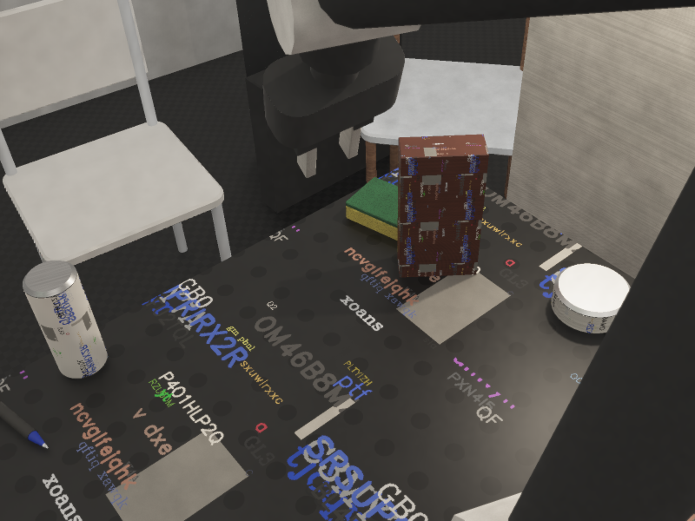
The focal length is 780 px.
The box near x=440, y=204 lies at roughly 873mm from the camera.
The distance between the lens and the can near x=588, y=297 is 867mm.
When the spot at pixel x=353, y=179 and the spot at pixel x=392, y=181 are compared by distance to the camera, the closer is the spot at pixel x=392, y=181.
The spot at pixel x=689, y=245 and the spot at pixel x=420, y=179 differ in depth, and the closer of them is the spot at pixel x=689, y=245.
